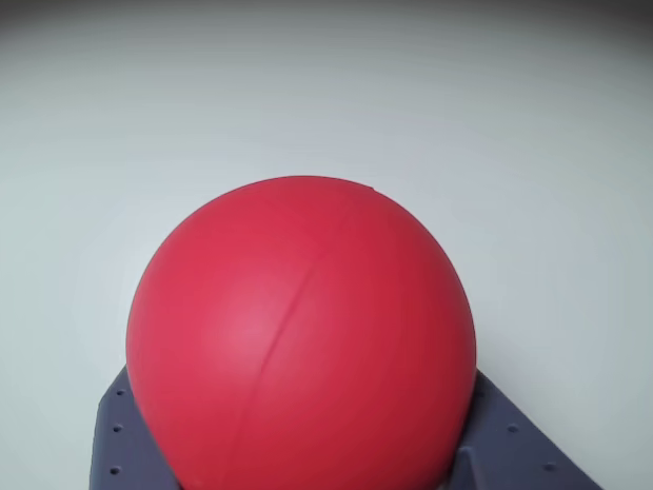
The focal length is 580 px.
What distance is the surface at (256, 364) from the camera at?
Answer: Relative to the camera, the surface at (256, 364) sits at a depth of 7.4 centimetres.
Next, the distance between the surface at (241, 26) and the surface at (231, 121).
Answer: The estimated distance from the surface at (231, 121) to the surface at (241, 26) is 5.8 centimetres.
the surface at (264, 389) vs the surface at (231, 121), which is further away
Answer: When the surface at (264, 389) and the surface at (231, 121) are compared by camera distance, the farther is the surface at (231, 121).
